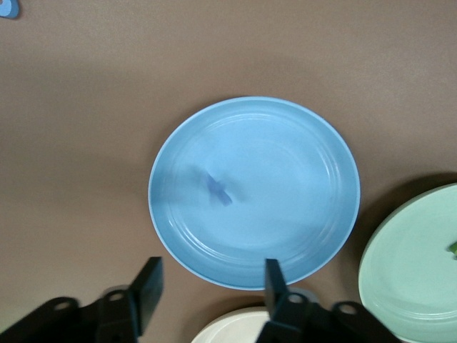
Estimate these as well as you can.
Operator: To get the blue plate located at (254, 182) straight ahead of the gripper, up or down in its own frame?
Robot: up
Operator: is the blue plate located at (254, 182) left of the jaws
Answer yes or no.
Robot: no
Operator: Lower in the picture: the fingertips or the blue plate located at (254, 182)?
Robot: the fingertips
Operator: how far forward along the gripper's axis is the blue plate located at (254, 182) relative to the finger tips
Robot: 4.6 inches
